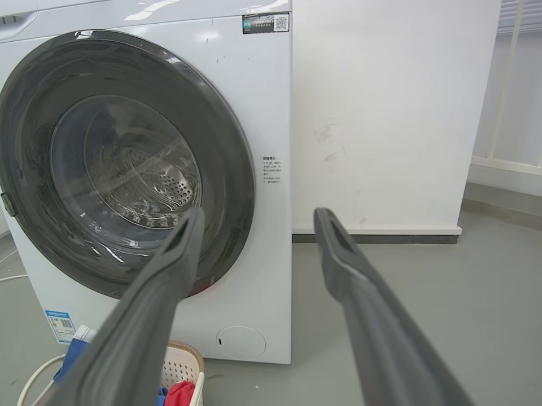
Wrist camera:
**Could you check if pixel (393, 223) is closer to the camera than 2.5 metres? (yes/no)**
yes

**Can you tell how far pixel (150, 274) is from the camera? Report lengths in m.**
approx. 0.076 metres

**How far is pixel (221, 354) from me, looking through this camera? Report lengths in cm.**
approx. 65.1 centimetres

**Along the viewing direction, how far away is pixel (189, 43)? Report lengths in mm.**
approx. 402 millimetres

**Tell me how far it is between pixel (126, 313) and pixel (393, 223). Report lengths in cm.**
approx. 119.4 centimetres

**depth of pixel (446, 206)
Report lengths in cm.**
approx. 110.0 centimetres

